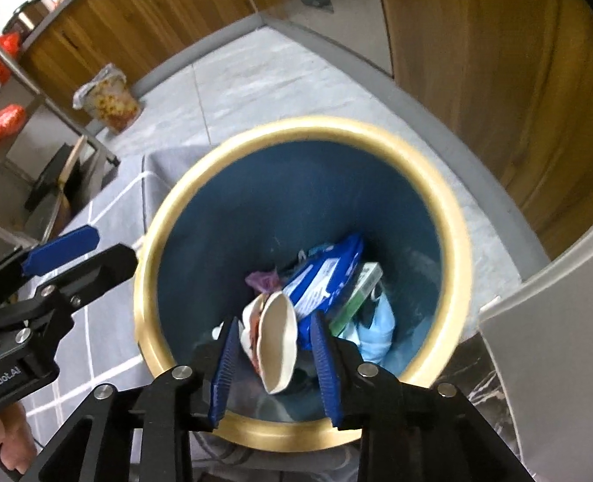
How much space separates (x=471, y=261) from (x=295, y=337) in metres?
0.159

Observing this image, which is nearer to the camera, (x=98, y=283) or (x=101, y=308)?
(x=98, y=283)

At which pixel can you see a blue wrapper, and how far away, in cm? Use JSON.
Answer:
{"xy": [324, 281], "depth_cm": 28.9}

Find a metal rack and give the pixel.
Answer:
(35, 86)

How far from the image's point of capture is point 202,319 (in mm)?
257

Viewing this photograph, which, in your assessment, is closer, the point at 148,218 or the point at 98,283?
the point at 98,283

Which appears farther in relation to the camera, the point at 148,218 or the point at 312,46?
the point at 312,46

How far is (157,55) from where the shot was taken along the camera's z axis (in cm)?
98.3

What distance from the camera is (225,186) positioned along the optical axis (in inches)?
10.12

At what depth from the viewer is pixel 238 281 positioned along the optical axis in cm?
33.2

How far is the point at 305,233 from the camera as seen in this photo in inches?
14.36

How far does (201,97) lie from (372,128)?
0.902 metres

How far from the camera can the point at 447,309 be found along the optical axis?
13.0 centimetres

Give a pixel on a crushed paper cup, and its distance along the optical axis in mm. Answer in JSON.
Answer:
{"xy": [276, 342], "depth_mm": 226}

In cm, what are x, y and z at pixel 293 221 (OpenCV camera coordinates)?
(-0.4, -2.5, 34.0)

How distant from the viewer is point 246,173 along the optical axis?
25.7 centimetres

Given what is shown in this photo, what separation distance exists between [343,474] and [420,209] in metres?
0.351

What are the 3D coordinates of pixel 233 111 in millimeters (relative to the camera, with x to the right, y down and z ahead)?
(-185, -400, 737)

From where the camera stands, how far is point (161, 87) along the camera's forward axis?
3.583ft

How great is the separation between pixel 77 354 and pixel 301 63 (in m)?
0.961
